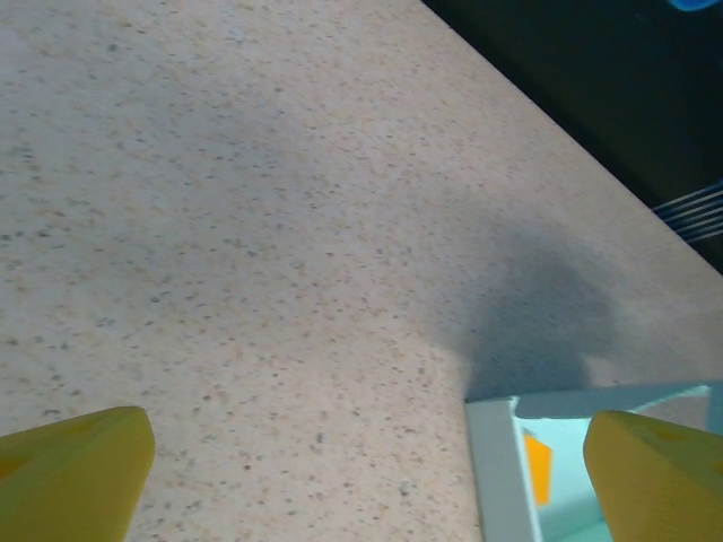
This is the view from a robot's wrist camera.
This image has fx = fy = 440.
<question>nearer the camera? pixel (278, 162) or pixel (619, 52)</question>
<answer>Pixel (278, 162)</answer>
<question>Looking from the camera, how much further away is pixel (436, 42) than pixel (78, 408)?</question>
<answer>Roughly 24.0 cm</answer>
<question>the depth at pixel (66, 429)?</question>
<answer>Roughly 7.9 cm</answer>
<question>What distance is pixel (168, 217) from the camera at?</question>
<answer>Roughly 22.2 cm</answer>
